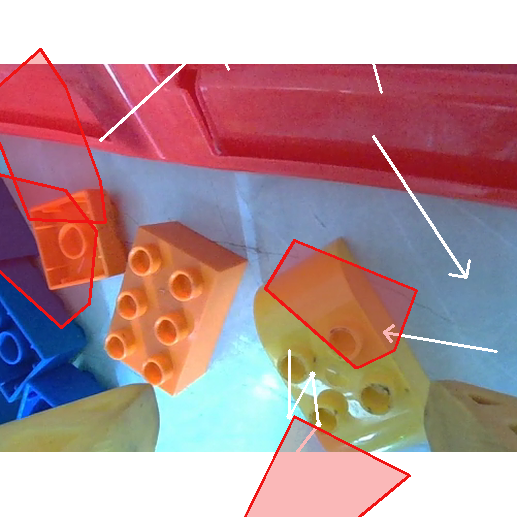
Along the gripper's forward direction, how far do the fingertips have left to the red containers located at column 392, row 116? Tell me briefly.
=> 0.8 cm along the approach axis.
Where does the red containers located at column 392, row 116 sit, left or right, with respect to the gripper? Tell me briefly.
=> Should be right.
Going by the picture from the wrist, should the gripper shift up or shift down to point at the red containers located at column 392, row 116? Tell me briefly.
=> It's up.
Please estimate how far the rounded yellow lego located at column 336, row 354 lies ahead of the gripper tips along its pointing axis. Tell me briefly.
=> It's 1.4 cm.
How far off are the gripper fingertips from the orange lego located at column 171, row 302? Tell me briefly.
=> 5.3 cm in a straight line.
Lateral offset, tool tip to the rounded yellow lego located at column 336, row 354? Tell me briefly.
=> Roughly 1.2 cm right for the rounded yellow lego located at column 336, row 354.
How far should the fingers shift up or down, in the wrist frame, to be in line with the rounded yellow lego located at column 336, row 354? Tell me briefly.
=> 0.3 cm up in the wrist view.
